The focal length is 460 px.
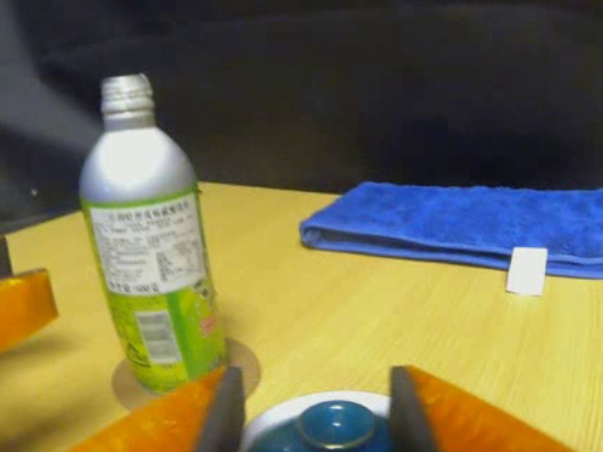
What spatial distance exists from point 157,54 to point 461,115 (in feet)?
1.646

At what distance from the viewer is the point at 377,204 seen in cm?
56.6

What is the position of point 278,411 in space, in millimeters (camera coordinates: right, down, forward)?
(-10, 87, 174)

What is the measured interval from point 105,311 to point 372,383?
0.248 metres

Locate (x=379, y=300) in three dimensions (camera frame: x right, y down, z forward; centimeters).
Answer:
(6.6, 7.3, 38.0)

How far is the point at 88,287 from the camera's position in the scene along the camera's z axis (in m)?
0.429

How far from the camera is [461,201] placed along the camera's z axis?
53.4 centimetres

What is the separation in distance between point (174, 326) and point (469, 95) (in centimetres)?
44.2

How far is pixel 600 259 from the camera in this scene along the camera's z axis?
0.354 metres

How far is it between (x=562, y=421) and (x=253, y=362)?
0.664 ft

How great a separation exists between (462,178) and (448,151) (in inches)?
1.81

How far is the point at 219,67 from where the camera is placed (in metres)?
0.643

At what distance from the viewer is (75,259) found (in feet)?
1.652

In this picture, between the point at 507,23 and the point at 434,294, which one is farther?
the point at 507,23

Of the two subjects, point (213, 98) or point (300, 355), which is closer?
point (300, 355)

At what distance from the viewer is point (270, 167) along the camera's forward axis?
71.1 cm

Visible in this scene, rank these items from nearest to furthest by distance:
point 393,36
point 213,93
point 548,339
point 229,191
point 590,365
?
point 590,365
point 548,339
point 393,36
point 213,93
point 229,191

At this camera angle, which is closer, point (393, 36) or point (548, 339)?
point (548, 339)

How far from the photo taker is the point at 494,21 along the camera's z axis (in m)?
0.425

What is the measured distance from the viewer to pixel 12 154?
0.868m

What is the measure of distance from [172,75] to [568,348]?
699 millimetres

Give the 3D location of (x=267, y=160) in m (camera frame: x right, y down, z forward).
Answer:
(-0.054, -0.117, 0.707)

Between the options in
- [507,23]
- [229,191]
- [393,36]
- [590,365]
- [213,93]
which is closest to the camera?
[590,365]
